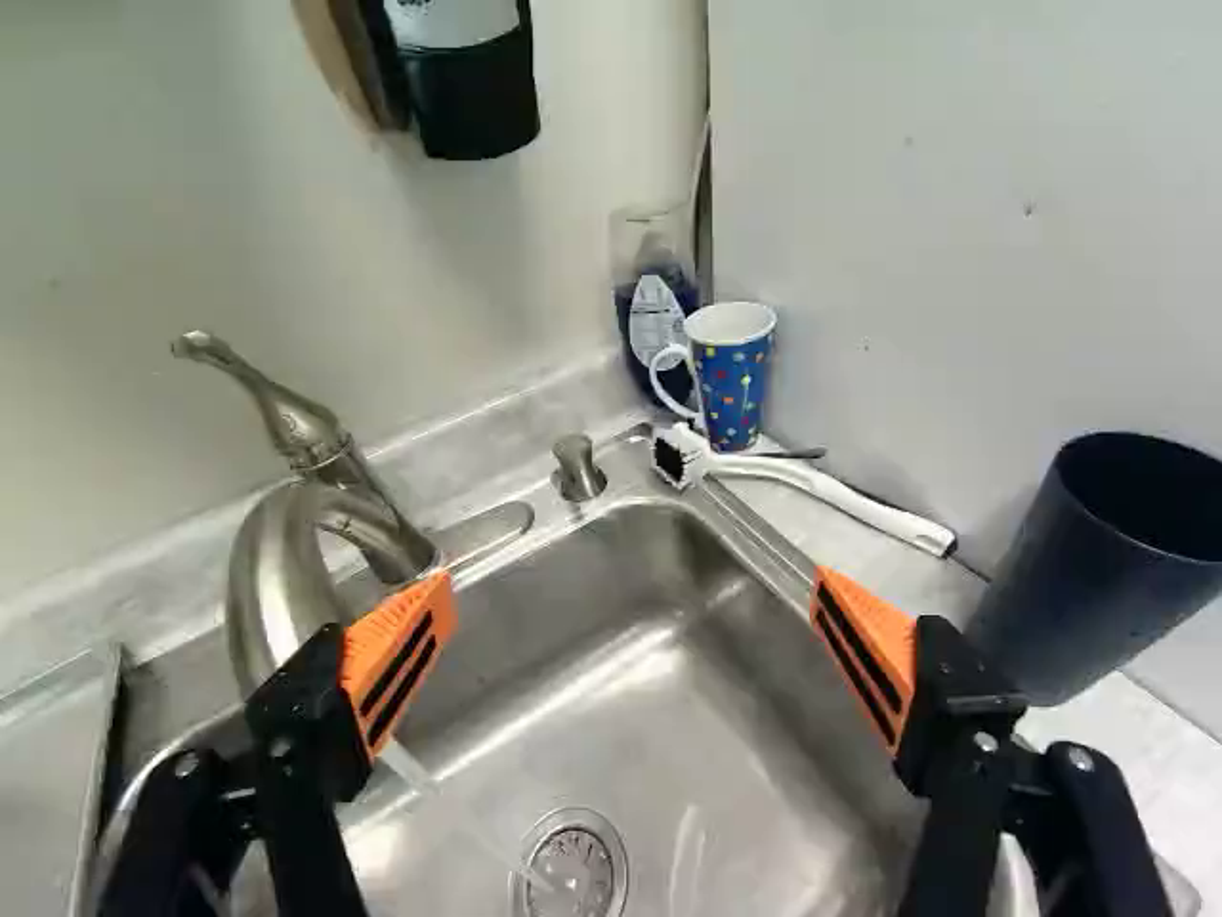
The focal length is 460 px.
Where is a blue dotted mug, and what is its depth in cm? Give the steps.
Pixel: (736, 383)
Edges: (701, 422), (719, 303)
Size in the image = √((719 - 701)² + (422 - 303)²) = 120 px
Physical size ≈ 12.4 cm
Depth = focal length × physical size / size in the image = 460 × 12.4 / 120 = 47.5 cm
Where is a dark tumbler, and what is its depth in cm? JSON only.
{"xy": [1098, 574], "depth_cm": 21.1}
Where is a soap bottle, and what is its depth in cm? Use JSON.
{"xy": [653, 316], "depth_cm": 47.8}
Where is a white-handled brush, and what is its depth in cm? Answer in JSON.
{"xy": [839, 503], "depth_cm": 43.0}
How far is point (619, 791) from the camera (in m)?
0.479
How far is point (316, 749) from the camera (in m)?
0.106
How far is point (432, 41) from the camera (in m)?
0.269
